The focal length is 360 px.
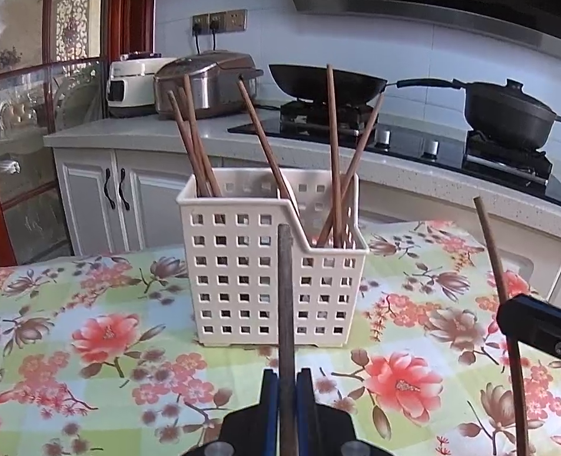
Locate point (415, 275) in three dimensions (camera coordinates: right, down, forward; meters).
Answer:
(0.179, 0.059, 0.458)

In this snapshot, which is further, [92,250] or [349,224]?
[92,250]

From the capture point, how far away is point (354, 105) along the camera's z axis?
86.3 cm

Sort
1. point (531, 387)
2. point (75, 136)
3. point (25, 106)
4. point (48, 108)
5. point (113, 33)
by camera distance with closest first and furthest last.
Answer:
point (531, 387)
point (75, 136)
point (25, 106)
point (48, 108)
point (113, 33)

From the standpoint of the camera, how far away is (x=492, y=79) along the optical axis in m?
0.935

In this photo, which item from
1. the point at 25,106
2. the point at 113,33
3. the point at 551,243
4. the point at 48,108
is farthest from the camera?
the point at 113,33

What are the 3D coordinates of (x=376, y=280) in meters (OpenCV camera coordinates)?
(0.120, 0.063, 0.442)

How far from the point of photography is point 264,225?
0.270 metres

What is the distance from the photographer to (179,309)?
376 millimetres

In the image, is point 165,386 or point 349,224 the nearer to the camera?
point 165,386

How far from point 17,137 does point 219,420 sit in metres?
1.393

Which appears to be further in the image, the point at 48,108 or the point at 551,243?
the point at 48,108

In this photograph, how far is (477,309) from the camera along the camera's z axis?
39.2 cm

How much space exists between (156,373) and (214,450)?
9.89 inches

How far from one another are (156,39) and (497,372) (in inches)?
67.15

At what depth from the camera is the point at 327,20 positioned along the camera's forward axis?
3.624 feet

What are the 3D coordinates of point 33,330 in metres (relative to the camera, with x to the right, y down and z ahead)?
(-0.278, 0.101, 0.326)

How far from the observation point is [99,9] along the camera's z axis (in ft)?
4.163

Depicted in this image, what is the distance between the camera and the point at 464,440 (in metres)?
0.229

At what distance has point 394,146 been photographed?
2.435 feet

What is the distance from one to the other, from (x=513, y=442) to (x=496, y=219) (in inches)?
17.03

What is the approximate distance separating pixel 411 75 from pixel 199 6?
0.886 meters

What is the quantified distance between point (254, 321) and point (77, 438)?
0.606ft
